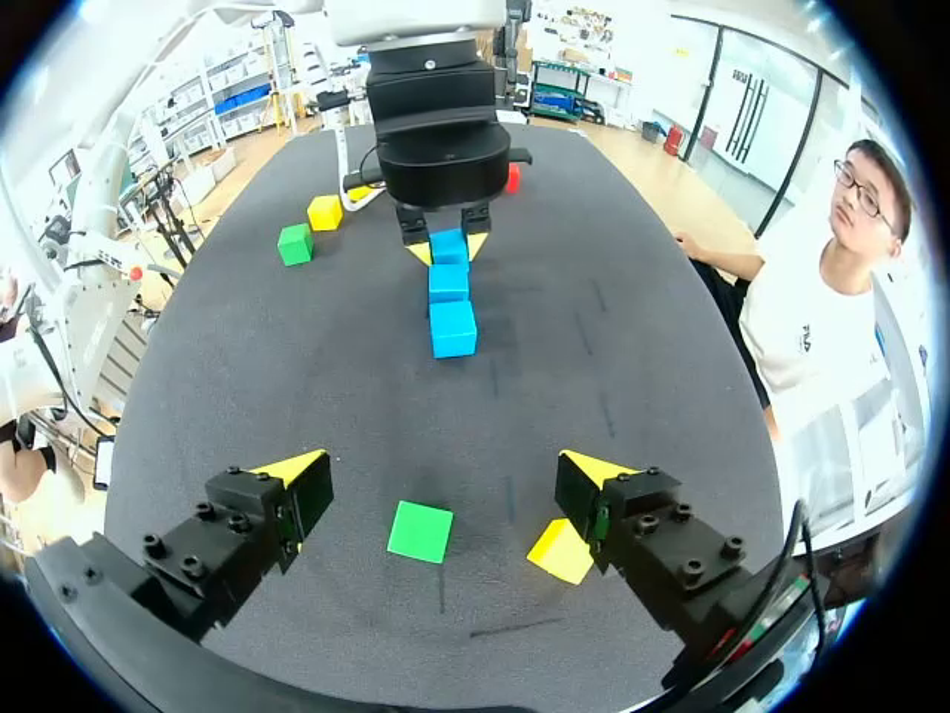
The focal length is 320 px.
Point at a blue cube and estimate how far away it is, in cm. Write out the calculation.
Position in the image: (453, 327)
Edge pixels: (450, 301), (456, 355)
Apparent size = sqrt((456 - 450)**2 + (355 - 301)**2) = 54 px
Actual size ~ 3.9 cm
Distance from the camera = focal length * actual size / apparent size = 320 * 3.9 / 54 = 23.1 cm
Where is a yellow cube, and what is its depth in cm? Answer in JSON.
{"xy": [324, 211], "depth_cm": 30.4}
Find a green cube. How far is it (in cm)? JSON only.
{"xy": [420, 526], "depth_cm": 14.4}
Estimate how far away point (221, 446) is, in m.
0.186
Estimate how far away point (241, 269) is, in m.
0.292
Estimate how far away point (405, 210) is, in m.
0.230
